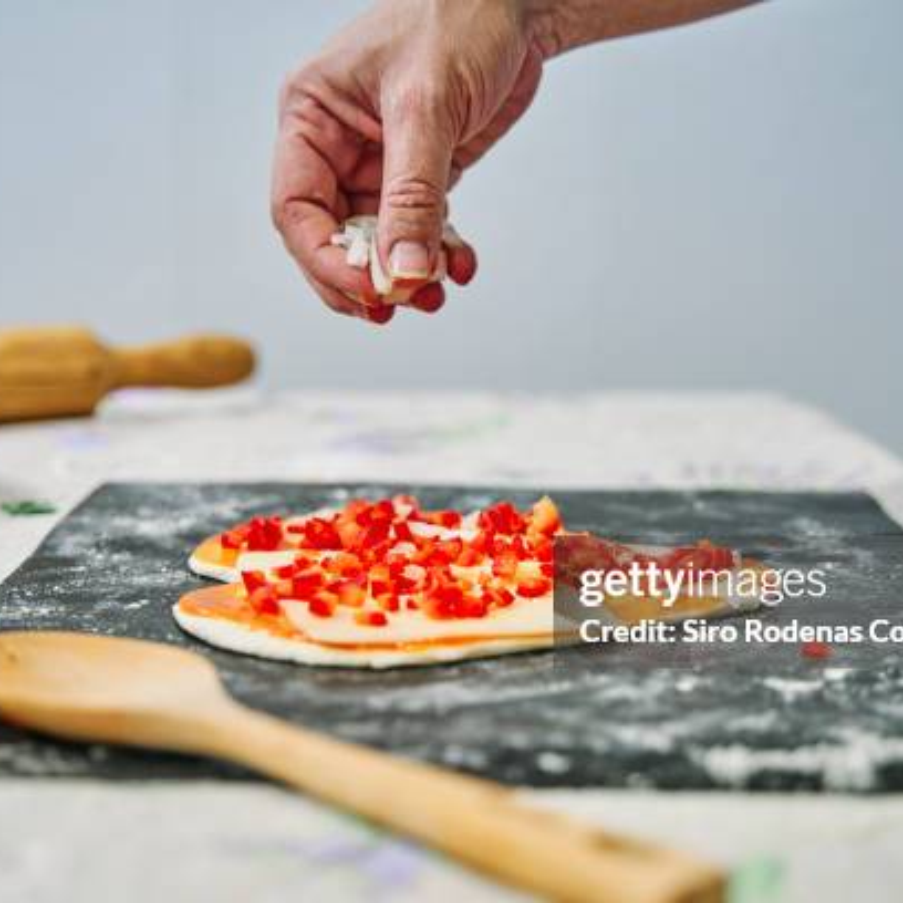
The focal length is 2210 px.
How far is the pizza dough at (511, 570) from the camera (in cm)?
61.5
